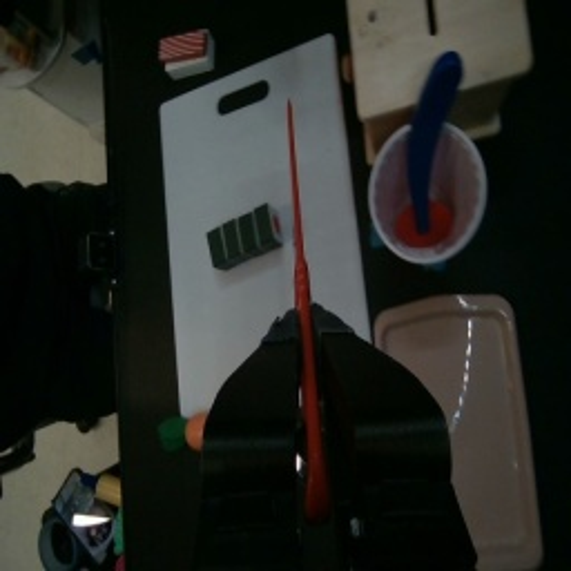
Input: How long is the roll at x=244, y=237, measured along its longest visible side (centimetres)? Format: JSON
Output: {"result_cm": 9.1}
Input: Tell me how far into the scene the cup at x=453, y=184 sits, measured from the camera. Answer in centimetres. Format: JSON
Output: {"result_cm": 35.4}
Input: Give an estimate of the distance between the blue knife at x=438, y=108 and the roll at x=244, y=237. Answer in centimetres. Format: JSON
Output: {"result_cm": 24.6}
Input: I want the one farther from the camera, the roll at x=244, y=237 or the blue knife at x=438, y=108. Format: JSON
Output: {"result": "roll"}
